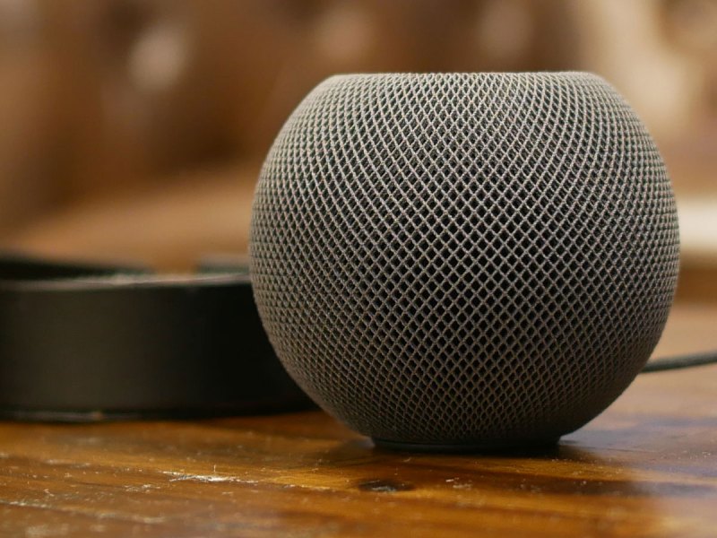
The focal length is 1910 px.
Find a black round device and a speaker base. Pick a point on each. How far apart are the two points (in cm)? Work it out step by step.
Black round device: pixel (465, 252), depth ≈ 42.5 cm
Speaker base: pixel (467, 448), depth ≈ 45.1 cm
Gap across the image ≈ 4.6 cm
Depth gap = 45.1 − 42.5 = 2.6 cm
Distance = √(gap across the image² + depth gap²) = √(4.6² + 2.6²) = 5.3 cm
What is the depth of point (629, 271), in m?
0.436
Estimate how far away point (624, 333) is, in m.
0.439
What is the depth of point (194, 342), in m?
0.515
